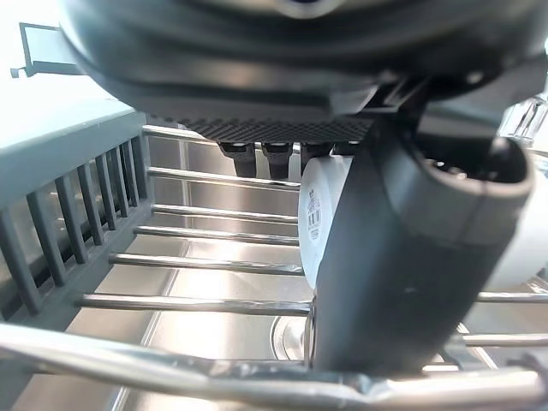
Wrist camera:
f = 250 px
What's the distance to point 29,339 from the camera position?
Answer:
approximately 7.6 centimetres
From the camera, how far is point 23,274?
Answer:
approximately 9.5 centimetres
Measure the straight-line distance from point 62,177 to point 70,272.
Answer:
approximately 4.7 centimetres
